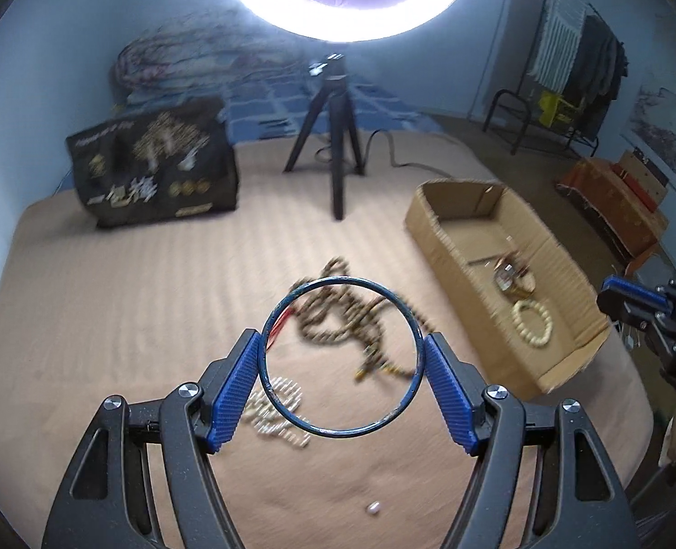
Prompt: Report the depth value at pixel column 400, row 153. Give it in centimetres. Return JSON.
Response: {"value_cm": 48.3}

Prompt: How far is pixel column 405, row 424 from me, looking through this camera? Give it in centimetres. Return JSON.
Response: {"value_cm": 20.2}

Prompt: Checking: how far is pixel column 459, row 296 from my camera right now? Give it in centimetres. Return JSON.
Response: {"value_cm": 25.4}

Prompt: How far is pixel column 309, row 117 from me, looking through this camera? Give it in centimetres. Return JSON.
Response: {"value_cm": 32.3}

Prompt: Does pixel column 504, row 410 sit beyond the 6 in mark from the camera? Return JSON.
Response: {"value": false}

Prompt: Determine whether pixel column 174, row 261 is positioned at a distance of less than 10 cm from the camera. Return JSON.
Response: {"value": false}

